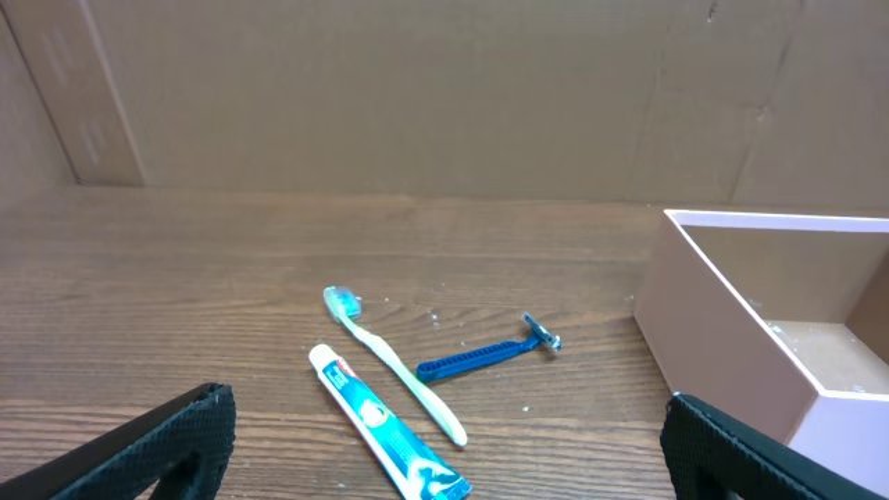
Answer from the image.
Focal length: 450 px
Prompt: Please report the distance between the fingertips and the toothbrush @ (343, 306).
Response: 30.0 cm

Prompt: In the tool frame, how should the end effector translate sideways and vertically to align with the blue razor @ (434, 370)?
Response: 0.9 cm left, 14.4 cm down

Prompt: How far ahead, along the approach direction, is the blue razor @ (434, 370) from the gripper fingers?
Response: 18.0 cm

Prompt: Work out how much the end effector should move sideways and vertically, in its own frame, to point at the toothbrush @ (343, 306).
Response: 8.7 cm left, 13.7 cm down

